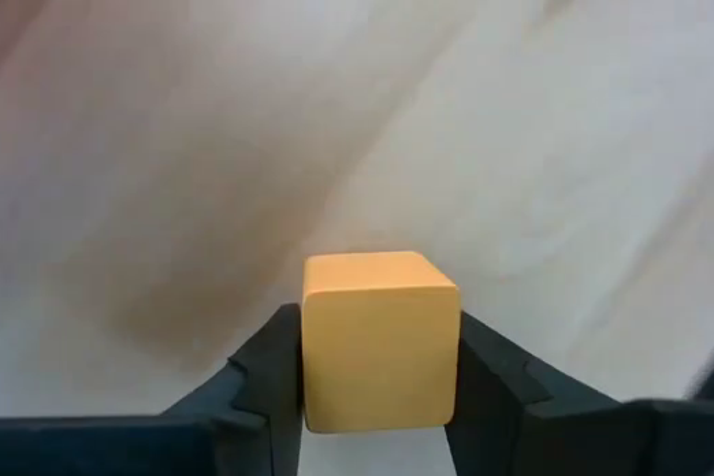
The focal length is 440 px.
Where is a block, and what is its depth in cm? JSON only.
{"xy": [380, 298], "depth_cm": 7.8}
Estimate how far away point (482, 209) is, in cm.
12.2
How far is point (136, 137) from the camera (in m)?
0.10
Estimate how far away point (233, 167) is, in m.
0.11
